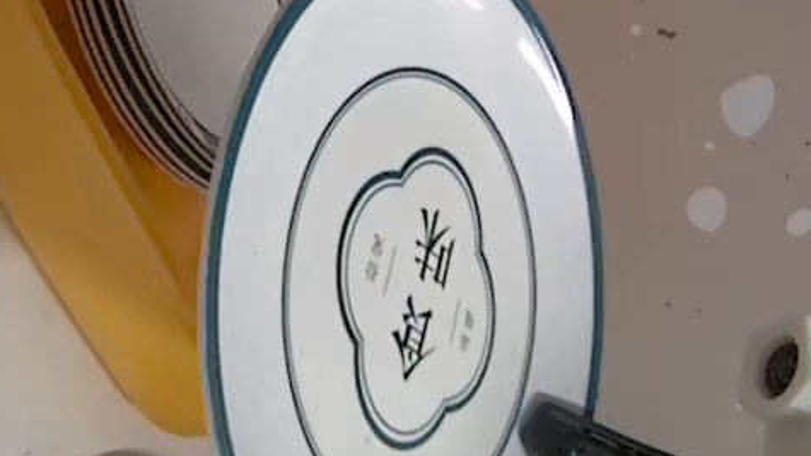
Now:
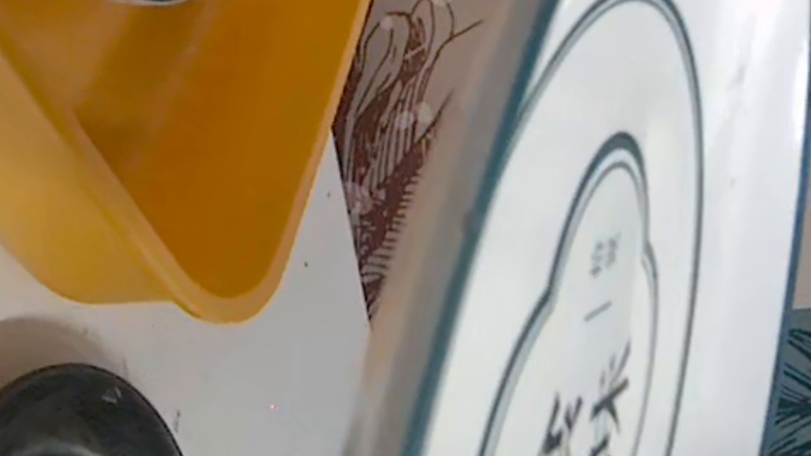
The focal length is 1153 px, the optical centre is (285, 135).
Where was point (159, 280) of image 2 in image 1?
hidden
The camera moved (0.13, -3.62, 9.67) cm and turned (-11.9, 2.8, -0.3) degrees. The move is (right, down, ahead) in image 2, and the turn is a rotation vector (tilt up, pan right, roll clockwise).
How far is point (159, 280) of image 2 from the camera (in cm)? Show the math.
In image 1: hidden, so can't triangulate
Depth by eye: about 33.8 cm
